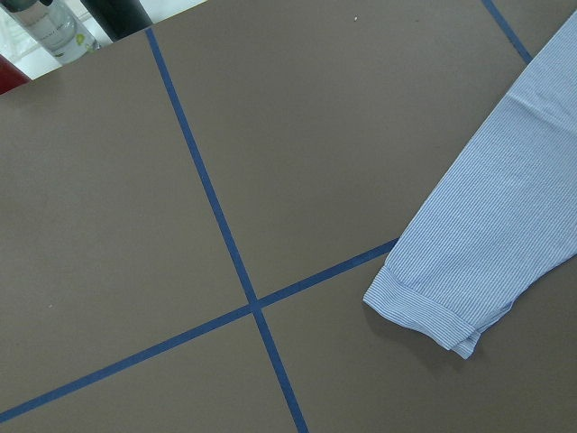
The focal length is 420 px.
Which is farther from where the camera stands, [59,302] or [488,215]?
[59,302]

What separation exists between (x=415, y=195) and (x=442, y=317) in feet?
0.44

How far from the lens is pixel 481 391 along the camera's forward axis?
40.6 cm

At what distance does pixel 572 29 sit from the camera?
484mm

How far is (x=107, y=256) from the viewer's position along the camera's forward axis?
488mm

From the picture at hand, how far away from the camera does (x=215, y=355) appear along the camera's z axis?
0.44 meters

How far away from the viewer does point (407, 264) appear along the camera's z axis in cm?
44.2

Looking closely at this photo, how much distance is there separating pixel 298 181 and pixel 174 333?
0.22 meters

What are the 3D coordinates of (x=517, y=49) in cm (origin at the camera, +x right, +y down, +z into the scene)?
(26.9, -20.0, 49.2)

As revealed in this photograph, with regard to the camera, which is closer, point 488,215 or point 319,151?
point 488,215

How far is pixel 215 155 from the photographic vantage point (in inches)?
19.87

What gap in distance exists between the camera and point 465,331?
1.322 ft

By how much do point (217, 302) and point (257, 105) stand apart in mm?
241

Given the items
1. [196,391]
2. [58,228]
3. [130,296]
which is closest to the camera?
[196,391]

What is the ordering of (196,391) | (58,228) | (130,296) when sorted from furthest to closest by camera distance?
(58,228) > (130,296) > (196,391)

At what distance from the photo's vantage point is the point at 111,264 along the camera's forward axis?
48.5cm

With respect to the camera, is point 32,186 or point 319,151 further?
point 32,186

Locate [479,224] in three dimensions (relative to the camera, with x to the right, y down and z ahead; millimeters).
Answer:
(200, 6, 441)

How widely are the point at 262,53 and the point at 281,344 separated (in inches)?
13.96

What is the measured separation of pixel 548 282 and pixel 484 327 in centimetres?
8.1

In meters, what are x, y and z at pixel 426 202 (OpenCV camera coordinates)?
(0.150, -0.018, 0.457)

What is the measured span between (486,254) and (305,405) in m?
0.24

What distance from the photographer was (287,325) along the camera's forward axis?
1.456 feet
